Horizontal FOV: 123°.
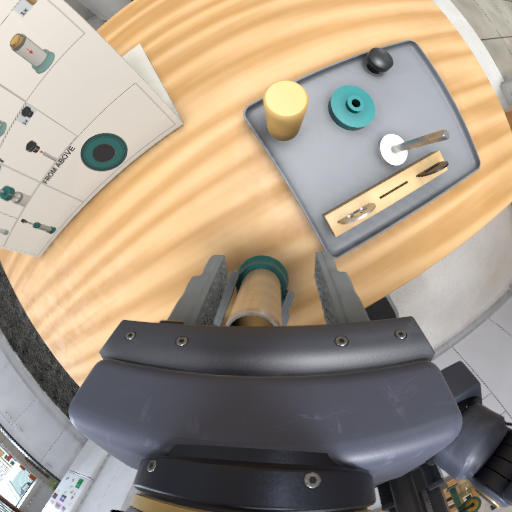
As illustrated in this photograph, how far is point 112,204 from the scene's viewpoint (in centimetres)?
32.2

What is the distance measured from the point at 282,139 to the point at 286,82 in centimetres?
9.5

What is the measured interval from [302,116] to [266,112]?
0.03 metres

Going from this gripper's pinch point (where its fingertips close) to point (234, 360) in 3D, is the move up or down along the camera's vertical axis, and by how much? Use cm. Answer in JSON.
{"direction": "down", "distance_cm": 2.3}

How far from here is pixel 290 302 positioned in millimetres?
297

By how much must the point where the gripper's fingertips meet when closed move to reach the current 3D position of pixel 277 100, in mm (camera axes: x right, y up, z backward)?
(9, 143, -13)

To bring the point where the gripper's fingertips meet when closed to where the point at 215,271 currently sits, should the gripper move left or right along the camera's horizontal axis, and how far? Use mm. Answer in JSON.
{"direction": "left", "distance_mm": 34}

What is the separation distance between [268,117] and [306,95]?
4.4 centimetres

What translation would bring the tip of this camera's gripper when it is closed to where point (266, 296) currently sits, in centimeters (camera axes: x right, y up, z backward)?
(0.0, -3.3, -6.6)

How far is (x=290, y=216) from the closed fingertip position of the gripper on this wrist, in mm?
158

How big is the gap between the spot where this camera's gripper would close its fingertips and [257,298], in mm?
66

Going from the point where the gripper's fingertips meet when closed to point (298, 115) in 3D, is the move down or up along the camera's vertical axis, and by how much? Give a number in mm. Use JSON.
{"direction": "up", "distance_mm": 129}

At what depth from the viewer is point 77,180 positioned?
0.27 m

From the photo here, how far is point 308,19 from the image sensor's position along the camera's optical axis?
220 mm

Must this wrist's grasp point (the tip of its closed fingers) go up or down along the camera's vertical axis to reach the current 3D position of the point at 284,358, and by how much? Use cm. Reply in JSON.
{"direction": "down", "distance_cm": 2.2}

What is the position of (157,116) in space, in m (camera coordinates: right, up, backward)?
(-0.126, 0.178, -0.249)

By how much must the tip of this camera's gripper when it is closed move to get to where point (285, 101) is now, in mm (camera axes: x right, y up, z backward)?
(16, 142, -13)

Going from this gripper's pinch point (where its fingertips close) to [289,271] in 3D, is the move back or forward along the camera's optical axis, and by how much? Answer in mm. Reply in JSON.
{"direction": "forward", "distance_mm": 163}

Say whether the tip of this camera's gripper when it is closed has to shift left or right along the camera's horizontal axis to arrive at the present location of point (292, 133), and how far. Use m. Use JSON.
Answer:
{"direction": "right", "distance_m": 0.031}

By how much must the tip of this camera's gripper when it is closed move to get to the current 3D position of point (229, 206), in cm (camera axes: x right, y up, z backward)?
(-4.5, 7.2, -14.6)
